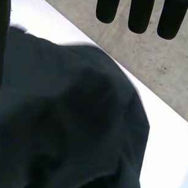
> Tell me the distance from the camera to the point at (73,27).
29.0 inches
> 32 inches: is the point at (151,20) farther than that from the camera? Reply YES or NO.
NO
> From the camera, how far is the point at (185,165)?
18.9 inches
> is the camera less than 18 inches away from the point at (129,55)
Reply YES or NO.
NO
